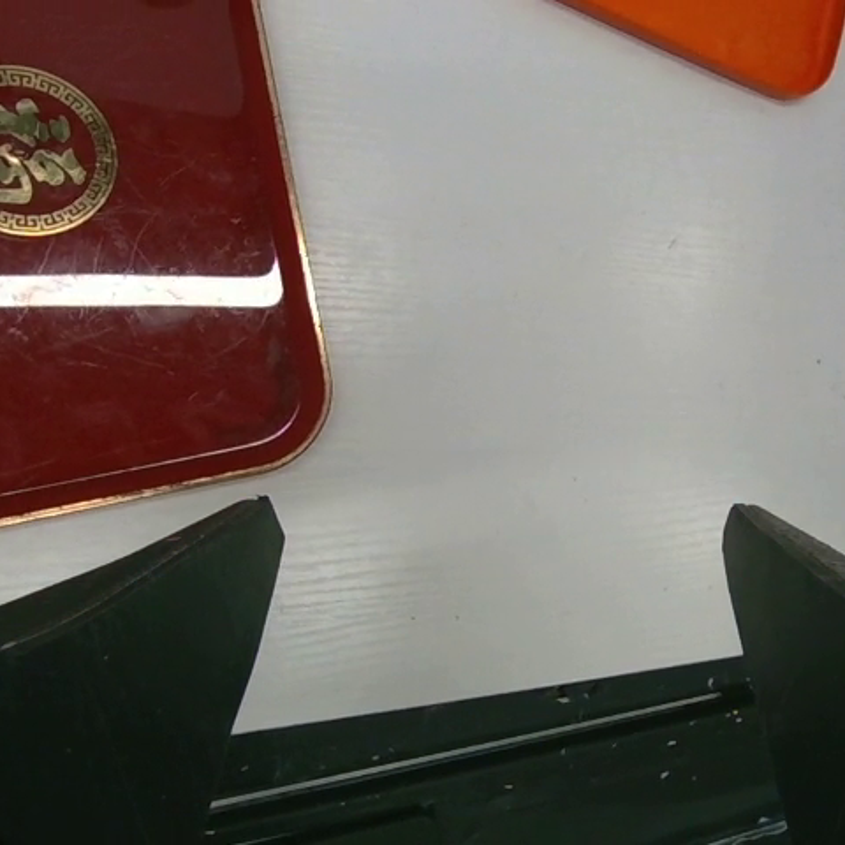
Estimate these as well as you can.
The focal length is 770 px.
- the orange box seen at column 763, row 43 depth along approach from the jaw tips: 280 mm.
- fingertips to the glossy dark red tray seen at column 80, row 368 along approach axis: 97 mm.
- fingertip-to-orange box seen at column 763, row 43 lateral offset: Right 110 mm.
